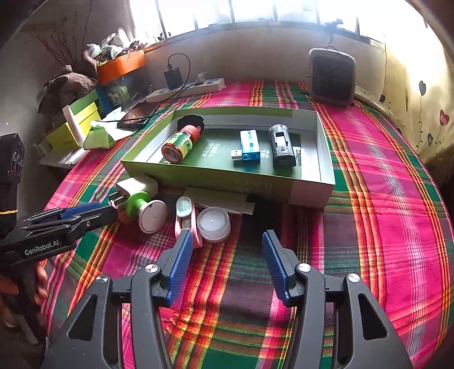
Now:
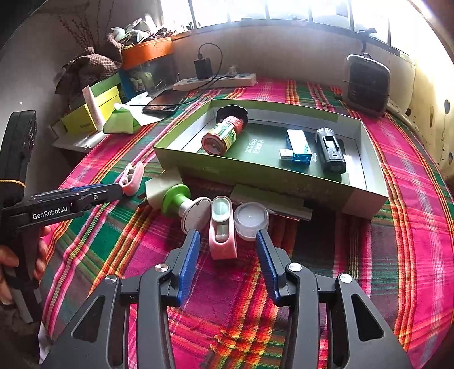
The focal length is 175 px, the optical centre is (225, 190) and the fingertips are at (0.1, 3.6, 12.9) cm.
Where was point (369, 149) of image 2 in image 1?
[322, 140]
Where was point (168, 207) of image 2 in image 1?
[131, 211]
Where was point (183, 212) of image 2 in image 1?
[140, 213]
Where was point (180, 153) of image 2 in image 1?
[142, 164]
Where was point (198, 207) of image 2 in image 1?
[152, 209]
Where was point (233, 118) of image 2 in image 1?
[190, 127]
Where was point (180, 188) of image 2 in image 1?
[140, 194]
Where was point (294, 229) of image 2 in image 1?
[240, 223]
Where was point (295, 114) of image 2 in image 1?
[251, 115]
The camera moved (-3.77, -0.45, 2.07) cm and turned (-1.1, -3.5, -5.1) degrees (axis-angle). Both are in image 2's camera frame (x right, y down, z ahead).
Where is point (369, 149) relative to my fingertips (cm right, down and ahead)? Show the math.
Same point in image 1: (322, 140)
Lens distortion: too large to triangulate
Depth by eye ≈ 15.0 cm
Right of the camera ≈ 16.9 cm
Down from the camera ≈ -4.9 cm
From the fingertips = (right, down, depth) - fingertips = (16.9, -4.9, 15.0) - (0.1, 3.6, 12.9) = (16.8, -8.5, 2.1) cm
Is that point where the fingertips would close? no
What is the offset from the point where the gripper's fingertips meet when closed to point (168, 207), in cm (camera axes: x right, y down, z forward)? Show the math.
Same point in image 1: (131, 211)
Lens distortion: too large to triangulate
Depth by eye ≈ 14.1 cm
Right of the camera ≈ -4.8 cm
Down from the camera ≈ 1.4 cm
From the fingertips = (right, down, depth) - fingertips = (-4.8, 1.4, 14.1) - (0.1, 3.6, 12.9) = (-4.9, -2.2, 1.2) cm
Is that point where the fingertips would close? no
